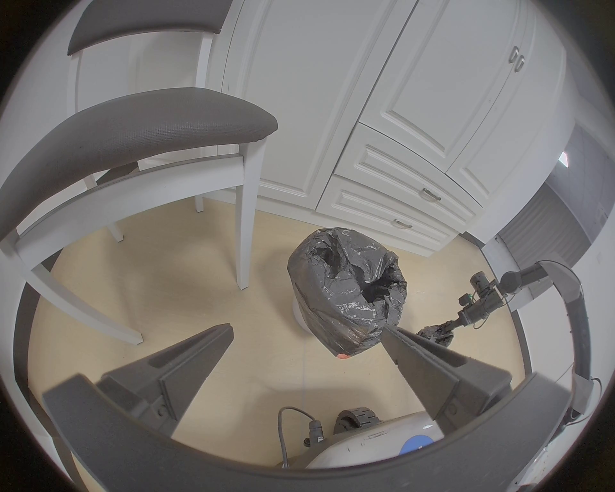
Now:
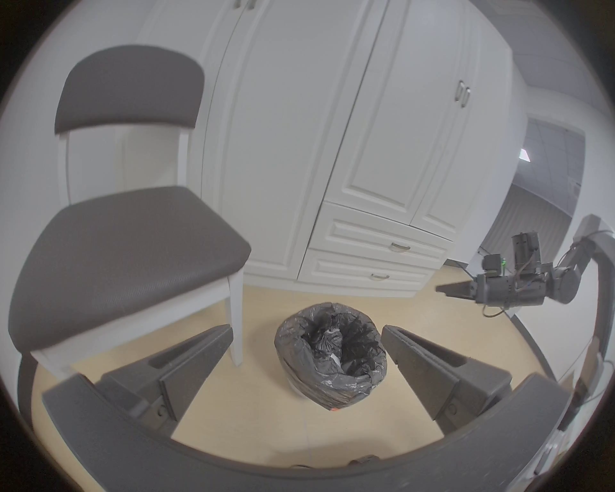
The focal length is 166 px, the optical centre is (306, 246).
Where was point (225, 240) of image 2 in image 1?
[247, 110]
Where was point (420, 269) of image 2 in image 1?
[443, 228]
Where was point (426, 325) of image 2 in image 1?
[436, 288]
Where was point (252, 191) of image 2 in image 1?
[278, 100]
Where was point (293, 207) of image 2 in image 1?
[323, 123]
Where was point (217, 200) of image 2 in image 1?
hidden
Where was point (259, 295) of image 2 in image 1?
[273, 222]
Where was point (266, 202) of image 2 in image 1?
[293, 114]
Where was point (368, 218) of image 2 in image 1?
[404, 153]
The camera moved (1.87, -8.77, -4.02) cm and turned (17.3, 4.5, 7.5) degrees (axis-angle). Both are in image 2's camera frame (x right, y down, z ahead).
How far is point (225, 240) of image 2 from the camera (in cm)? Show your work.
Same point in image 1: (247, 110)
Lens distortion: too large to triangulate
Estimated depth ≈ 22.8 cm
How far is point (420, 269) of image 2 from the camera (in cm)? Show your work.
Same point in image 1: (443, 228)
Lens distortion: too large to triangulate
Estimated depth ≈ 78.6 cm
